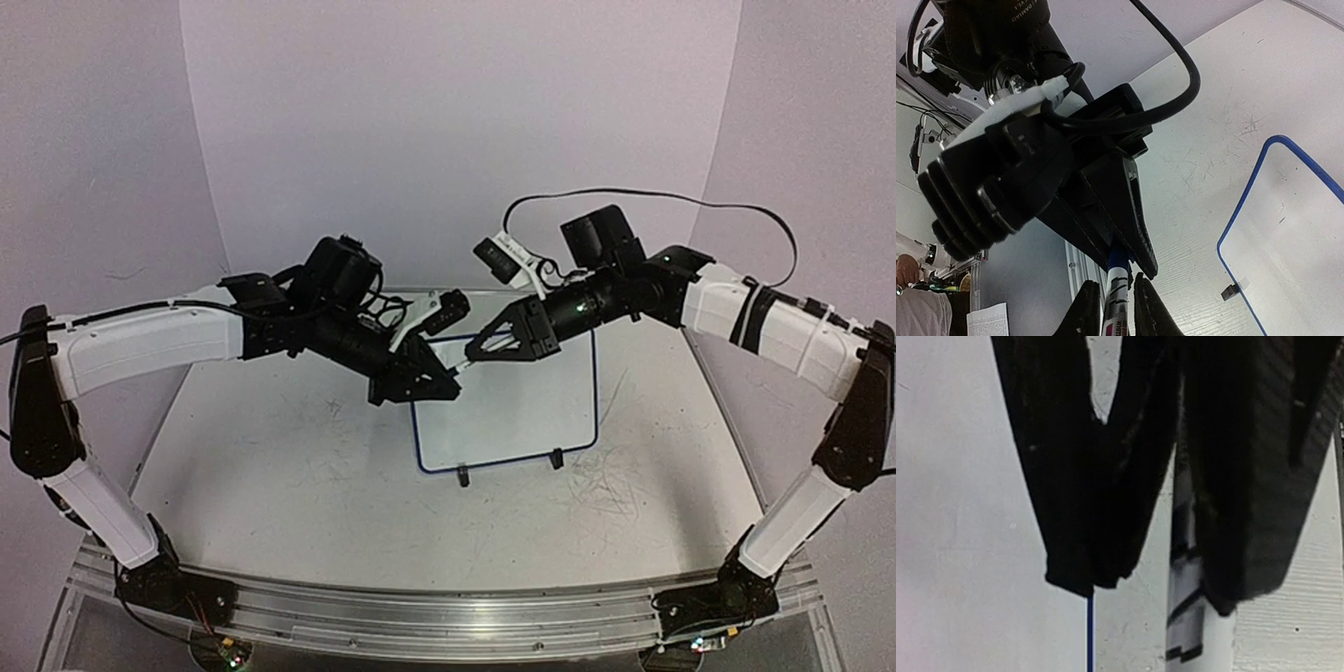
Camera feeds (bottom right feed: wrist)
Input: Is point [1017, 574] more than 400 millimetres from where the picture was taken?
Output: No.
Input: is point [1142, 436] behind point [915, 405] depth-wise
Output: No.
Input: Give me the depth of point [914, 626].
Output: 190 millimetres.
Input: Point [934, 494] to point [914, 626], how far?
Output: 66 millimetres.
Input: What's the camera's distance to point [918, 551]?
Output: 204 millimetres.
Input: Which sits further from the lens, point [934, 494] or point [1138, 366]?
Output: Point [934, 494].
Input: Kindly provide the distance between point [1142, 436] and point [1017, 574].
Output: 207 millimetres.
